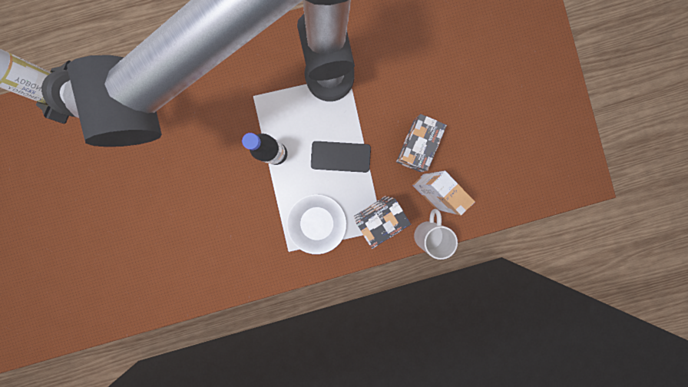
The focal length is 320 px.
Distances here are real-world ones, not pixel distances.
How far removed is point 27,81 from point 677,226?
2.549m

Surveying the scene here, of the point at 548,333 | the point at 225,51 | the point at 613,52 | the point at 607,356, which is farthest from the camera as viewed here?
the point at 613,52

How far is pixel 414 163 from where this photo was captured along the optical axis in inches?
29.91

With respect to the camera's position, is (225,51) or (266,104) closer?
(225,51)

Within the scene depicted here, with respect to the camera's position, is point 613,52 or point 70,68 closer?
point 70,68

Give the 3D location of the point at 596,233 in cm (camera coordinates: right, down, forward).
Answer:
(131.4, 20.6, 166.6)

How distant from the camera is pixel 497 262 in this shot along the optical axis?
1.605 metres

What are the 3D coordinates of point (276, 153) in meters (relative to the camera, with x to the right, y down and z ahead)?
(-0.150, -0.087, 0.707)

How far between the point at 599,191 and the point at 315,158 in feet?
2.457

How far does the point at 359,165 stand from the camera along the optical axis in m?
0.827

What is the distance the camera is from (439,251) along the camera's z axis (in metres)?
0.794

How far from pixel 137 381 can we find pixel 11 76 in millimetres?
1439

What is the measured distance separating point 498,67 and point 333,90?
435 millimetres

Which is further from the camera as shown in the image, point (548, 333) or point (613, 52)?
point (613, 52)

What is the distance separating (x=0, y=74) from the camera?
19.26 inches

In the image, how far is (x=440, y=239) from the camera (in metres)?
0.837

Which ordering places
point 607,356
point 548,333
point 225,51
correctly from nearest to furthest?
point 225,51 → point 607,356 → point 548,333

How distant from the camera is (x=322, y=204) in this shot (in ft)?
2.717

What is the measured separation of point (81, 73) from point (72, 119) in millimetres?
549

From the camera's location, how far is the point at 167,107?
83.3 centimetres

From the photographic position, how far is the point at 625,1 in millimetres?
1640

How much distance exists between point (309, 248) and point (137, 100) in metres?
0.511

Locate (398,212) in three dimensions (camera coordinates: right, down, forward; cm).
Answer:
(11.4, 4.0, 67.5)
